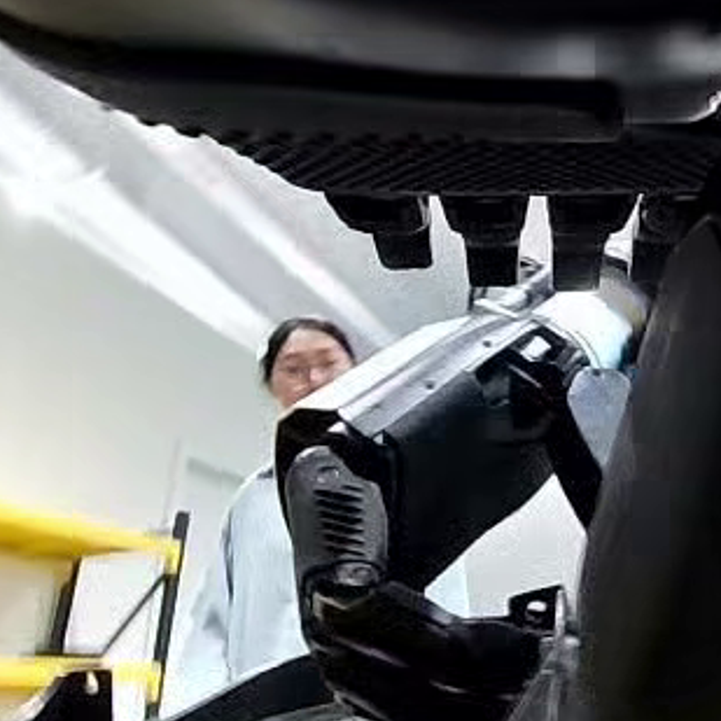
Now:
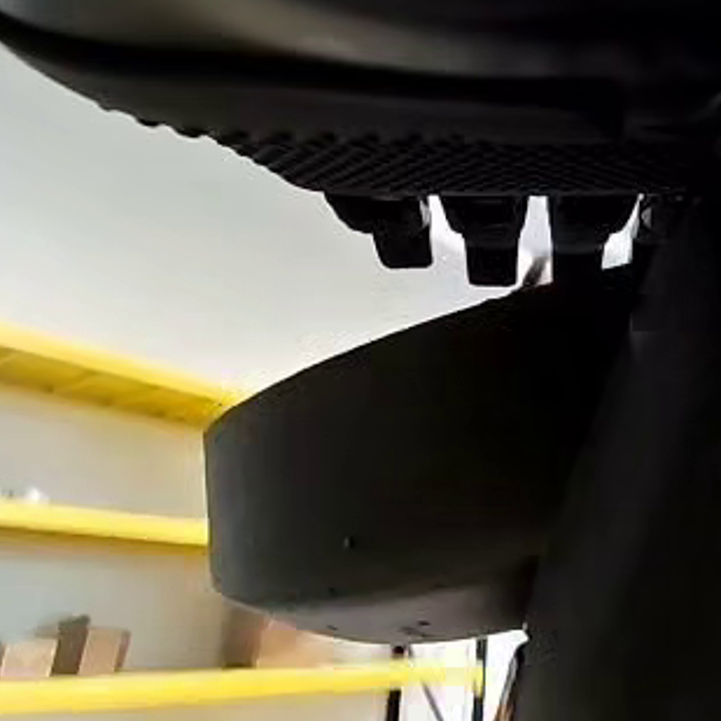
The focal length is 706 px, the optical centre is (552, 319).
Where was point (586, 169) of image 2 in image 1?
on the gripper
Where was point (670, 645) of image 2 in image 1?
on the gripper
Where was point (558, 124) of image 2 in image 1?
on the gripper
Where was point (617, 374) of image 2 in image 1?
on the gripper
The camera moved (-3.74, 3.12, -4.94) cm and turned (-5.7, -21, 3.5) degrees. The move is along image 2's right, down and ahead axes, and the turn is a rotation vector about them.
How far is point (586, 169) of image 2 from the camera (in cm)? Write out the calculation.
Match in image 1: it moves with the camera, so can't triangulate
Depth by eye: about 7.4 cm
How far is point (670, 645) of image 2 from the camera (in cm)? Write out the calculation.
Match in image 1: it moves with the camera, so can't triangulate
Depth by eye: about 7.6 cm
